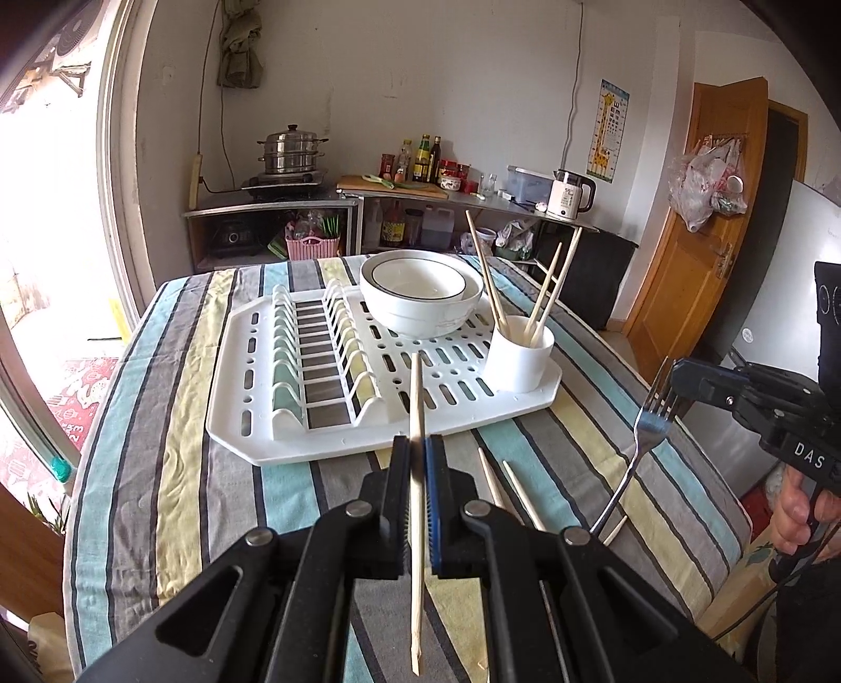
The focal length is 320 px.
The horizontal direction the white bowl at (416, 319) must move in the image to reach the fork at (655, 416) is right.
direction to move the dish rack at (310, 380) to reach the fork at (655, 416), left or right: right
In this photo, the way the chopstick at (413, 399) must go, left or right, to reach the fork at (655, 416) is right.
In terms of distance from the viewer, the dish rack at (310, 380) is, compared with the fork at (655, 416), farther.
Pushing the chopstick at (413, 399) to the white bowl at (416, 319) moves it, in depth from the camera, farther
